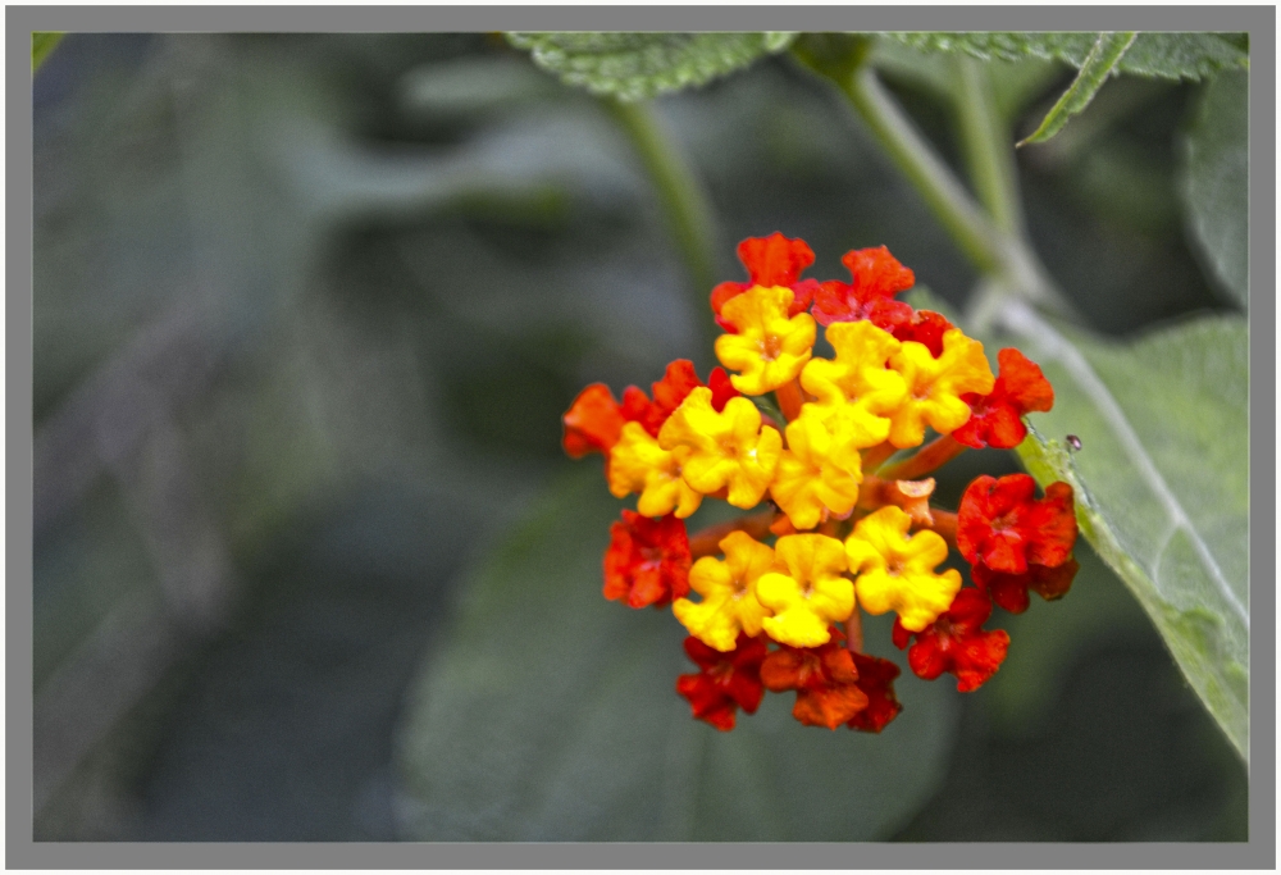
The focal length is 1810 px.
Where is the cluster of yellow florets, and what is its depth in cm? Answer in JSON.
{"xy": [806, 470], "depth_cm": 10.5}
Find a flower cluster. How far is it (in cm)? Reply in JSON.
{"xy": [825, 491], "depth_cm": 10.4}
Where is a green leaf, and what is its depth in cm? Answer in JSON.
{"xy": [621, 718], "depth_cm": 15.9}
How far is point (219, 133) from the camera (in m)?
0.20
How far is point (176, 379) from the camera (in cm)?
22.2
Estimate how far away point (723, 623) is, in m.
0.11
